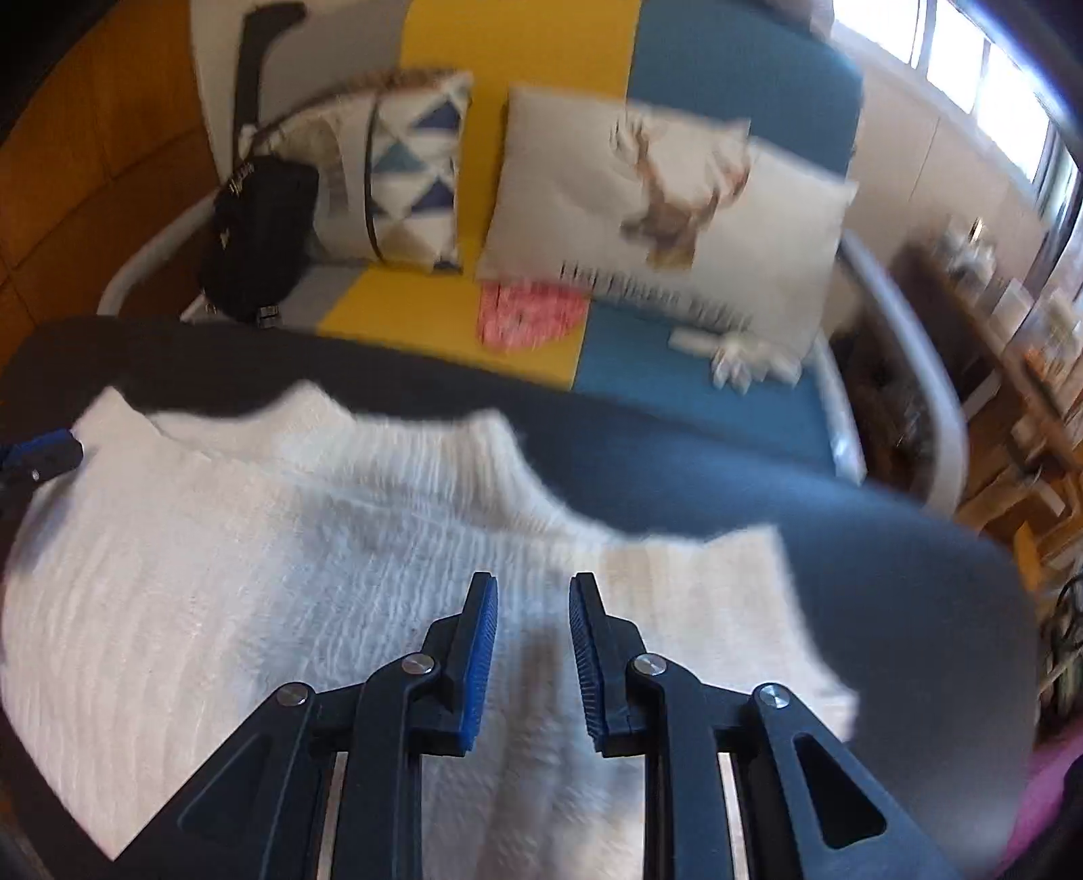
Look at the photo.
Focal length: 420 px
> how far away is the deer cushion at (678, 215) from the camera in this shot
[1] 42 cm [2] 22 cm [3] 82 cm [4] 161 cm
1
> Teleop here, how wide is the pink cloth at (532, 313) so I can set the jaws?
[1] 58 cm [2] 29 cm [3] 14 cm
3
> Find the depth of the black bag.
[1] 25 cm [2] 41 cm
2
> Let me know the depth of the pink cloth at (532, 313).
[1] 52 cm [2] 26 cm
1
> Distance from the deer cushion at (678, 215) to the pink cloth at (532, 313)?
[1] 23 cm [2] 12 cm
1
